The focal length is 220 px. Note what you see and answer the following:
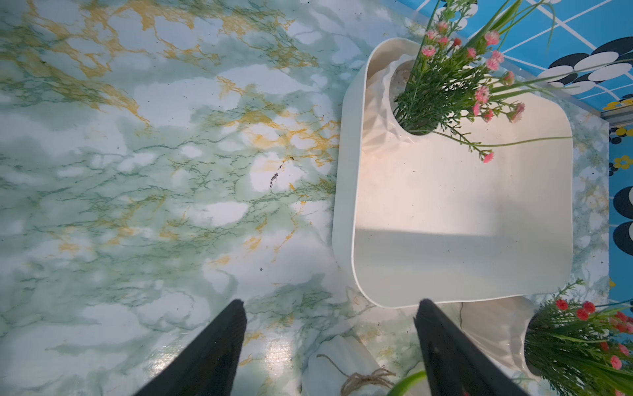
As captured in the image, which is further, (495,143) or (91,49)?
(495,143)

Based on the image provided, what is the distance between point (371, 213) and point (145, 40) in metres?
0.298

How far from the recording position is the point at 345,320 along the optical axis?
27.7 centimetres

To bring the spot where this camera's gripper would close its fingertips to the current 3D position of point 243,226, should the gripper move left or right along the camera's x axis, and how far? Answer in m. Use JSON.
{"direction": "left", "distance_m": 0.089}

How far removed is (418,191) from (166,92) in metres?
0.326

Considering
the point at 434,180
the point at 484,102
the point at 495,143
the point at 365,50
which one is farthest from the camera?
the point at 495,143

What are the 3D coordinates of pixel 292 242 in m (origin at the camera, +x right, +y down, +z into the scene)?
(-0.040, 0.061, 0.256)

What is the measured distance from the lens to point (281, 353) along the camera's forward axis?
24.8 centimetres

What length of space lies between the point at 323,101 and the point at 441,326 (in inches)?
9.83

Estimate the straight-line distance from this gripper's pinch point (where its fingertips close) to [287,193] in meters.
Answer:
0.172

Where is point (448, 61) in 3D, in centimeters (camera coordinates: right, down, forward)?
(9.9, -9.5, 18.0)

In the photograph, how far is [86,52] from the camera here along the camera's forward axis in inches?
7.68

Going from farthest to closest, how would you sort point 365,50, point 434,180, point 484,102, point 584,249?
point 584,249 > point 434,180 > point 365,50 > point 484,102

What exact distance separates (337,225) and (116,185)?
21.2 centimetres

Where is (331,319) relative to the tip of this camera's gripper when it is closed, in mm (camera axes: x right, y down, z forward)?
(6, 102, 176)

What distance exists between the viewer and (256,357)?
238mm

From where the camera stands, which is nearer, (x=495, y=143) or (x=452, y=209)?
(x=452, y=209)

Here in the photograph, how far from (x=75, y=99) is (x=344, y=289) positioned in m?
0.320

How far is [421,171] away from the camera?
0.330 m

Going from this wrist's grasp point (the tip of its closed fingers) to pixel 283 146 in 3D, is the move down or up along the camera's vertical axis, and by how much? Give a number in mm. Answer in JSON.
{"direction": "up", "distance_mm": 94}

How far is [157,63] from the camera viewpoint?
214mm

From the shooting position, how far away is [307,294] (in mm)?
261

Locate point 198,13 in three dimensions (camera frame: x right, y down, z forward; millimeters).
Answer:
(-133, -167, 228)

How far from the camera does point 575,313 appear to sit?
0.255 m

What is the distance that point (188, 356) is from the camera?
0.209ft

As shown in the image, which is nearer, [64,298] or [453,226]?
[64,298]

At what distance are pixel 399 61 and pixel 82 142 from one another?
295mm
